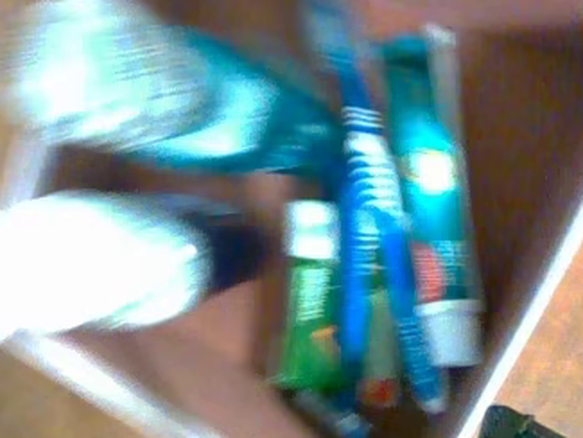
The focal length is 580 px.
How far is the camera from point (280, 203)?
0.299 m

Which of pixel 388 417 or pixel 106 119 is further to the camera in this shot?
pixel 388 417

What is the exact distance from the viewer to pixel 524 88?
269mm

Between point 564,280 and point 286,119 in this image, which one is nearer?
point 286,119

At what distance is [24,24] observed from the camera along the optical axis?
336mm

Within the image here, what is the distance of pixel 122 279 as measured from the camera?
19.9 cm

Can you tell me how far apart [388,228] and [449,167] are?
34 millimetres

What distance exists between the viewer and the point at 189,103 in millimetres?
155

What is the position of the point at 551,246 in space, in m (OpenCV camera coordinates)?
(0.080, 0.009, 0.197)

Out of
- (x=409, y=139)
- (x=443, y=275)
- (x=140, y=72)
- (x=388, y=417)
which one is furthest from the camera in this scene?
(x=388, y=417)

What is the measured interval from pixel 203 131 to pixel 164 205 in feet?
0.243

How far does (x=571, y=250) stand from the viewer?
183mm

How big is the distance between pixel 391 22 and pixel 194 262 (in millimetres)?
151

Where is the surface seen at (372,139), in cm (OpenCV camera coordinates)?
(3.3, -3.4, 26.0)

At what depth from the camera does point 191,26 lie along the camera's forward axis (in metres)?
0.305

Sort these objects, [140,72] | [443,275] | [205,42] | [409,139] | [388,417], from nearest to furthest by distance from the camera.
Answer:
1. [140,72]
2. [205,42]
3. [443,275]
4. [409,139]
5. [388,417]

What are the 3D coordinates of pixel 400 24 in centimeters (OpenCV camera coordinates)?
(4.9, -8.9, 28.0)

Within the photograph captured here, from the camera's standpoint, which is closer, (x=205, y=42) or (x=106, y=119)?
(x=106, y=119)

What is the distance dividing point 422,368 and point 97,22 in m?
0.181

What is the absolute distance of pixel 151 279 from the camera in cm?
20.5

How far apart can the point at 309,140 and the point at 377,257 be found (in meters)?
0.064

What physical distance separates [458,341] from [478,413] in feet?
0.126

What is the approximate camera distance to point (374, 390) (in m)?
0.267
